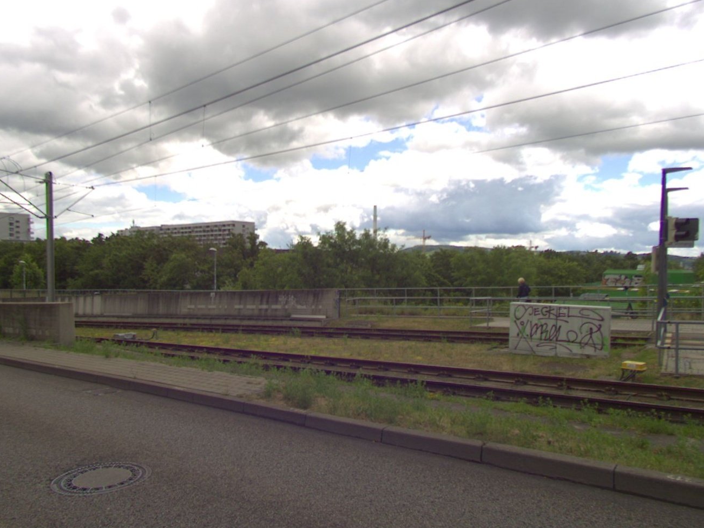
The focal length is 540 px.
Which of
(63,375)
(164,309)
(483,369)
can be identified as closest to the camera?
(63,375)

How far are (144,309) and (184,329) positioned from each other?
8217 mm

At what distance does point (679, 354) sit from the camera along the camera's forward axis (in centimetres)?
1214

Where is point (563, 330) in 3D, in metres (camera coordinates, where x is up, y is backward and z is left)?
(-1.59, -13.53, -5.06)

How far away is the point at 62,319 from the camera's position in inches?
527

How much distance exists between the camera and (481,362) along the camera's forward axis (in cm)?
1315

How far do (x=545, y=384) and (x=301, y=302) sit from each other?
1484 cm

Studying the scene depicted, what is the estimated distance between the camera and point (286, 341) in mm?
16849

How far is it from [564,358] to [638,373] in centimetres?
259

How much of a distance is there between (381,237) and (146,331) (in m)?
15.5

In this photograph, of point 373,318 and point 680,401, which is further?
point 373,318

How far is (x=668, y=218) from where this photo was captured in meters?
13.3

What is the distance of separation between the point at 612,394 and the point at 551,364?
2979 mm

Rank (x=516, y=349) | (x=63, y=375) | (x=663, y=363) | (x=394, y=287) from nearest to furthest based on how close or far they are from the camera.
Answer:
(x=63, y=375) → (x=663, y=363) → (x=516, y=349) → (x=394, y=287)

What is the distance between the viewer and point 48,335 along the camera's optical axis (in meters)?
13.5

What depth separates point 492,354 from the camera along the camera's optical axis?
13.9 metres

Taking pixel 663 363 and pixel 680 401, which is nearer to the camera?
pixel 680 401

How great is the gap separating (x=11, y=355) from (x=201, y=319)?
1450 cm

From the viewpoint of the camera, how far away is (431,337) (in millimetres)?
17216

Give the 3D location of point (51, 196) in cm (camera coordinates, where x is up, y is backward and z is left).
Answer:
(325, -2569, 1492)

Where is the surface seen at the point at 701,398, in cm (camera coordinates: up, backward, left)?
(-203, -882, -537)

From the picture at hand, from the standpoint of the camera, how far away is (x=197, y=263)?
78.2 m

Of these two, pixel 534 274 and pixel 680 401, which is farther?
pixel 534 274
